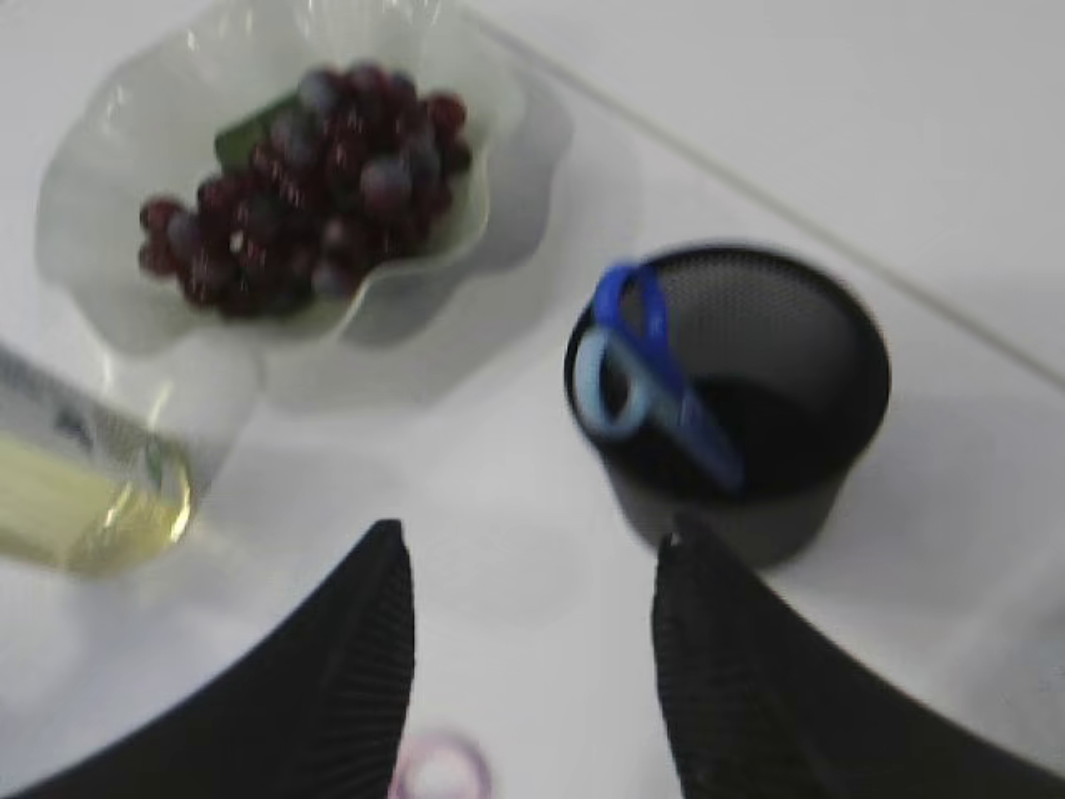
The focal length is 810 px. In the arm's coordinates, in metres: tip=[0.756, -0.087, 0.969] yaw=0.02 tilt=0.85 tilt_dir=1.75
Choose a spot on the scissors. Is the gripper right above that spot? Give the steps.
Scissors: pixel (663, 398)
Where the gripper would land: (610, 646)
Gap right in the picture ≈ 0.024 m
Gap up in the picture ≈ 0.065 m
Picture right, in the arm's axes = (cos(yaw), sin(yaw)) = (cos(0.02), sin(0.02)) = (1.000, 0.020)
Picture up, in the arm's axes = (-sin(yaw), cos(yaw)) = (-0.020, 1.000)
Move = gap right * picture right + gap up * picture up = 0.024 * (1.000, 0.020) + 0.065 * (-0.020, 1.000) = (0.023, 0.065) m
Target = tip + move = (0.756, -0.087) + (0.023, 0.065) = (0.779, -0.022) m
Distance to move = sqrt(0.023^2 + 0.065^2) = 0.069 m
Lined up (within 0.02 m)? 0.069 >= 0.02, so no
